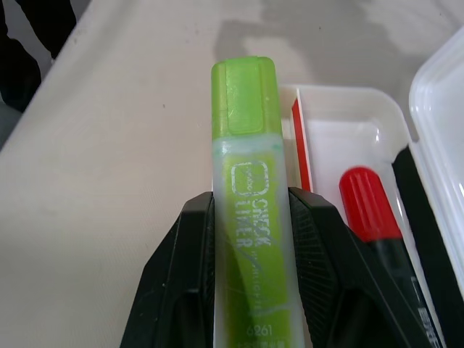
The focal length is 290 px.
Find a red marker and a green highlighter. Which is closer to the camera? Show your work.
Red marker: at (370, 214), depth ≈ 12.7 cm
Green highlighter: at (258, 312), depth ≈ 7.7 cm
Comparison: 7.7 < 12.7
Answer: green highlighter
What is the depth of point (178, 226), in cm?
7.3
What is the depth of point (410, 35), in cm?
21.1
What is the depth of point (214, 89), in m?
0.106
